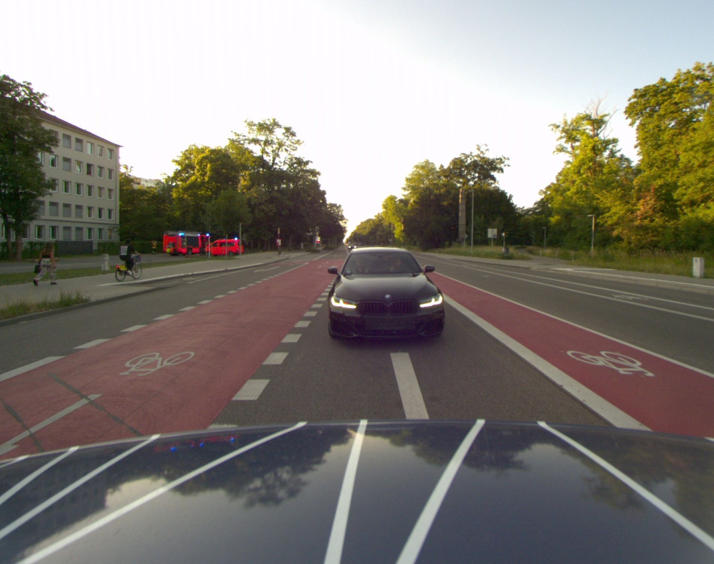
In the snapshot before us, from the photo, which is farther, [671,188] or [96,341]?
[671,188]

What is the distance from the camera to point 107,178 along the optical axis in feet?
178

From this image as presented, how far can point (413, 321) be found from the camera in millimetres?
5073

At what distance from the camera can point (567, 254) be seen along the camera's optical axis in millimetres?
42075

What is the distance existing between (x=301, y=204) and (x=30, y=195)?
31471 mm

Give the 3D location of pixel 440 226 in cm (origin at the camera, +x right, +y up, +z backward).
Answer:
(1552, 1043, -6324)

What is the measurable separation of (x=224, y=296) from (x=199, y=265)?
14339mm

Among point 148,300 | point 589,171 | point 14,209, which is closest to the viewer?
point 148,300

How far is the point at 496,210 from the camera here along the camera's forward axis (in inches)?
2382

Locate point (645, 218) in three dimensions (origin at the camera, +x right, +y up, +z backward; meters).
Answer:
(26.43, 5.83, -30.61)

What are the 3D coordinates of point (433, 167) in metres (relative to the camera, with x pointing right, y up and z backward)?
(17.52, 26.23, -76.33)

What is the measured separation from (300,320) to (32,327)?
591 centimetres

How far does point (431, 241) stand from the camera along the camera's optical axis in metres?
66.5

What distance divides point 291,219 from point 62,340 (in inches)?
2041

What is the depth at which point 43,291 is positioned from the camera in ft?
40.1

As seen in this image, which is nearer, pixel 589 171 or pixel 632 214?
pixel 632 214

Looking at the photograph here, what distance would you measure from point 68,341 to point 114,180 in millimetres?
62041

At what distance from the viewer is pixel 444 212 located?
218 ft

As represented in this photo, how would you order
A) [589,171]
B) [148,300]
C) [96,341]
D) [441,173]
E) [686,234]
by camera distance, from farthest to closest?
1. [441,173]
2. [589,171]
3. [686,234]
4. [148,300]
5. [96,341]

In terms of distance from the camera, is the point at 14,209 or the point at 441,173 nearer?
the point at 14,209

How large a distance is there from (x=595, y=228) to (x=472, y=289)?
107 ft

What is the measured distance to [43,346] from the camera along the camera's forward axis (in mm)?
6369

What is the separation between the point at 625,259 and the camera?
24.0 m
